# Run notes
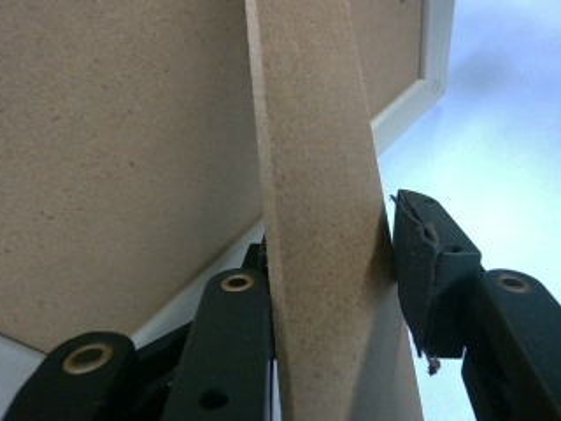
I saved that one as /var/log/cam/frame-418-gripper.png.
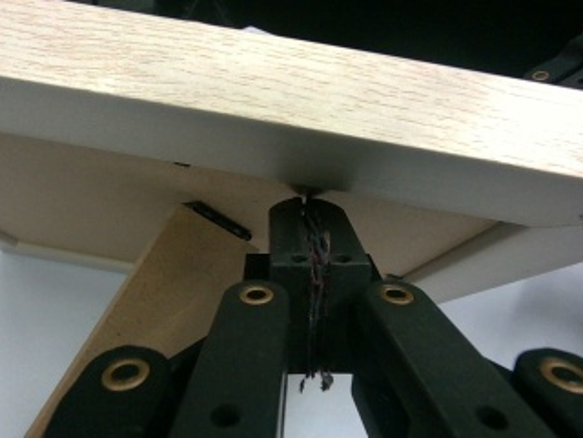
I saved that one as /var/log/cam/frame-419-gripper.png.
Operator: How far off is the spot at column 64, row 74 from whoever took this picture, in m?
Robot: 0.071 meters
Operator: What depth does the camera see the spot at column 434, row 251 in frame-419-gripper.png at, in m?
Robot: 0.180 meters
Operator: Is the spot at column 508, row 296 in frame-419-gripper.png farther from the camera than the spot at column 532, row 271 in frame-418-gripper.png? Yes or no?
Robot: Yes
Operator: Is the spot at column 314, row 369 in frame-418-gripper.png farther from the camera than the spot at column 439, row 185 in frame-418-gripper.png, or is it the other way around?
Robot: The spot at column 439, row 185 in frame-418-gripper.png
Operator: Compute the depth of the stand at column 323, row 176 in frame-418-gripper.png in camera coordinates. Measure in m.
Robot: 0.084 meters
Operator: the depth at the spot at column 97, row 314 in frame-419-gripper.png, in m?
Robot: 0.230 meters
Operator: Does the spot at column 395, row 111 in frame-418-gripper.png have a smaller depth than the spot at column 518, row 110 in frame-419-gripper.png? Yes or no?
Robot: No
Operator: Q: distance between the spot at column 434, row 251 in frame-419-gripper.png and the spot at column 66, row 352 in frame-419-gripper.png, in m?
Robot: 0.201 meters
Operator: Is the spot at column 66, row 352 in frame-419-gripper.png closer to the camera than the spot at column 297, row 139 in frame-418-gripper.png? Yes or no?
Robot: No
